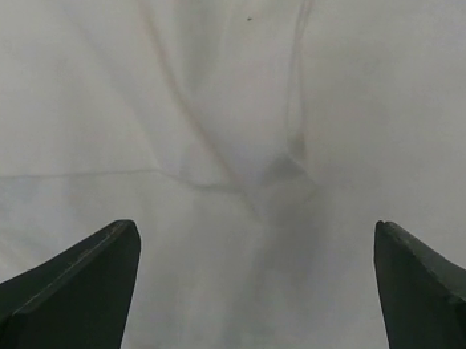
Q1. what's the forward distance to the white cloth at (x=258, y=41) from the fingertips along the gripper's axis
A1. Approximately 74 millimeters

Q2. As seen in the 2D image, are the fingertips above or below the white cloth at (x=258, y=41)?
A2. Below

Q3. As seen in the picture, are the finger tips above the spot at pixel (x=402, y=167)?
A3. No

